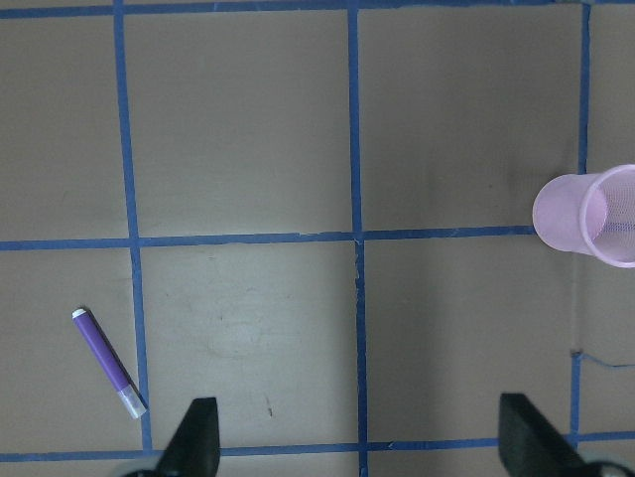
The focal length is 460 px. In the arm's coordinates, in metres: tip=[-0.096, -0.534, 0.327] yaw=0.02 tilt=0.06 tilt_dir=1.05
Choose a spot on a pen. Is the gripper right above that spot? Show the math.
Pen: pixel (82, 318)
Where the gripper would land: (324, 273)
Error right in the image: about -0.262 m
Error up in the image: about -0.041 m
Image right, in the arm's axes = (cos(yaw), sin(yaw)) = (cos(0.02), sin(0.02)) = (1.000, 0.020)
Image up, in the arm's axes = (-sin(yaw), cos(yaw)) = (-0.020, 1.000)
Move = error right * image right + error up * image up = -0.262 * (1.000, 0.020) + (-0.041) * (-0.020, 1.000) = (-0.261, -0.046) m
Goal = tip + move = (-0.096, -0.534) + (-0.261, -0.046) = (-0.357, -0.580) m
Length of the move = sqrt((-0.261)^2 + (-0.046)^2) = 0.265 m
Lined up (within 0.02 m)? 0.265 >= 0.02, so no
